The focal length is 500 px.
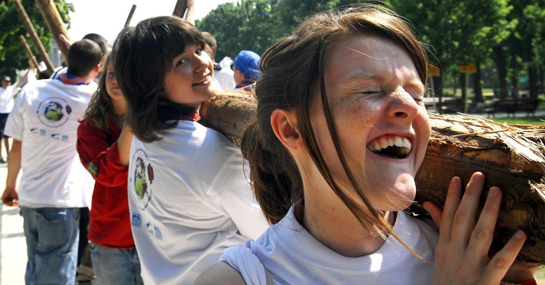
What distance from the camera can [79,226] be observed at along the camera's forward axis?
4.31 meters

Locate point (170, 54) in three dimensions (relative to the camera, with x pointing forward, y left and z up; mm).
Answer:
(2246, 454, 390)

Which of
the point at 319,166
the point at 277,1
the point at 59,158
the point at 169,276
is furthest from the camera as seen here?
the point at 277,1

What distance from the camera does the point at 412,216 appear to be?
55.5 inches

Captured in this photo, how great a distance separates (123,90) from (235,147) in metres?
0.65

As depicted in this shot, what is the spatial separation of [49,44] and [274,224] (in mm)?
28591

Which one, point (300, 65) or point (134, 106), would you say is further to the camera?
point (134, 106)

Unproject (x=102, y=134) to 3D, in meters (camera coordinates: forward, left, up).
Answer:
(2.88, 0.97, 0.05)

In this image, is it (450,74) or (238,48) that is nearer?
(450,74)

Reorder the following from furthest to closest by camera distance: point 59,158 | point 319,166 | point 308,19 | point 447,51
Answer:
point 447,51, point 59,158, point 308,19, point 319,166

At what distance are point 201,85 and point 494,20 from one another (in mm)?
23675

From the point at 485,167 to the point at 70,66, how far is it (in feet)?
11.4

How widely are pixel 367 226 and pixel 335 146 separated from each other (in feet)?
0.72

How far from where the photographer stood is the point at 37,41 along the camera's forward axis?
19.6ft

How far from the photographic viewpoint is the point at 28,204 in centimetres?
388

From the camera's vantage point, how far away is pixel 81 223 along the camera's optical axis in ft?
14.1

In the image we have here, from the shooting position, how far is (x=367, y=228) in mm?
1231

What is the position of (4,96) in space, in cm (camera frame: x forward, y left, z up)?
(1248, 663, 113)

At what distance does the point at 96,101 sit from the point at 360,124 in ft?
7.17

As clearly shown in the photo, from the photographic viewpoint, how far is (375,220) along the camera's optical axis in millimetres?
1218

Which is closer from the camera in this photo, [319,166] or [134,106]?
[319,166]

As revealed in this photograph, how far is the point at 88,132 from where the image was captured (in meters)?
2.86

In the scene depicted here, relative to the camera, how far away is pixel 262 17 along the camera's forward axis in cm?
5578
